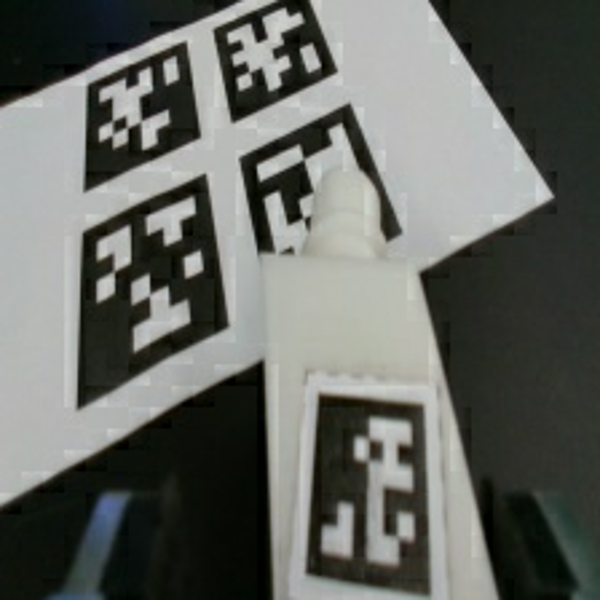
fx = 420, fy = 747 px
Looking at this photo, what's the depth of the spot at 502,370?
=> Roughly 12.0 cm
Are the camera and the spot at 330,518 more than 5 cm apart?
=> Yes
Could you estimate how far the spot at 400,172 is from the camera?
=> Roughly 15.6 cm
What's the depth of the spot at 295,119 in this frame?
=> Roughly 17.5 cm
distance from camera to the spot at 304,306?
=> Roughly 9.0 cm
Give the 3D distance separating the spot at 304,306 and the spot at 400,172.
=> Roughly 7.9 cm
